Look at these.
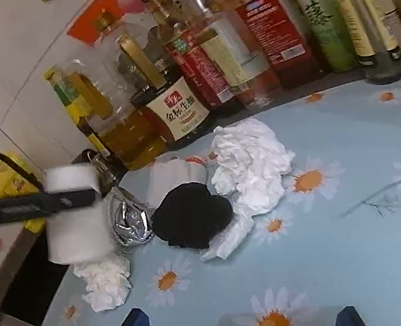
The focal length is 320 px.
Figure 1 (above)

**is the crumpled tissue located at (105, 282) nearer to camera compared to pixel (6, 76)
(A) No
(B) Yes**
B

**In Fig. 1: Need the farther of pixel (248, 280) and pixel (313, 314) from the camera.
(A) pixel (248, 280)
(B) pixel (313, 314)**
A

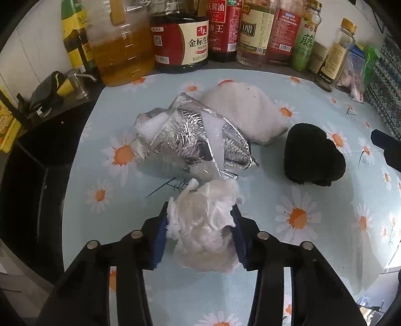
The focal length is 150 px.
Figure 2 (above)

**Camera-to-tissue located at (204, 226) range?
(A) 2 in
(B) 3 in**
B

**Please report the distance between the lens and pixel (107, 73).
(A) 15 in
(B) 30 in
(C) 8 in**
C

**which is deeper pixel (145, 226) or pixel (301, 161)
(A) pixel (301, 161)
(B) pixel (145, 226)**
A

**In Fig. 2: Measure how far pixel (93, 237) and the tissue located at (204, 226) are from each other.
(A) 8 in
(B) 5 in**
B

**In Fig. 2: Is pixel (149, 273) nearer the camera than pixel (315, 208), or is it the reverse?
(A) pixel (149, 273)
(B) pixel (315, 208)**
A

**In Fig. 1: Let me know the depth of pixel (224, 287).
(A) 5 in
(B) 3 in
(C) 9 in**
C

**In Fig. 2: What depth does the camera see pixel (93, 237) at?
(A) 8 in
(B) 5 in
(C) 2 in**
B

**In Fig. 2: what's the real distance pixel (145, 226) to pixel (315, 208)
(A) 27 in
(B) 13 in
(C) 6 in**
C

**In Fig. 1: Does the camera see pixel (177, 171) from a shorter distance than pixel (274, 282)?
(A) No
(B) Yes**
A

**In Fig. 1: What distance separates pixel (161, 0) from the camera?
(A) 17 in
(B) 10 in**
A

